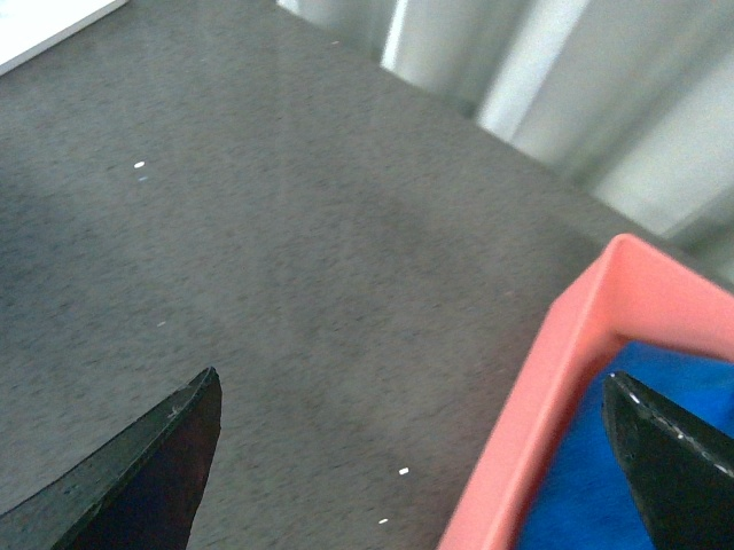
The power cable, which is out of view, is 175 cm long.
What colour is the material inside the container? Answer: Blue.
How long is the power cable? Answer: The power cable is 175 cm long.
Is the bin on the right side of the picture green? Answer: No, it's pinkish red.
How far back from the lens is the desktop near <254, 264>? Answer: 402 mm.
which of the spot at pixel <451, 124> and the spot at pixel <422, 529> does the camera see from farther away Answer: The spot at pixel <451, 124>.
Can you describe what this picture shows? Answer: Two dark gripper fingers reach over a dark grey speckled surface, with a pinkish-red container holding something blue on the right and a pale, folded-looking backdrop behind.
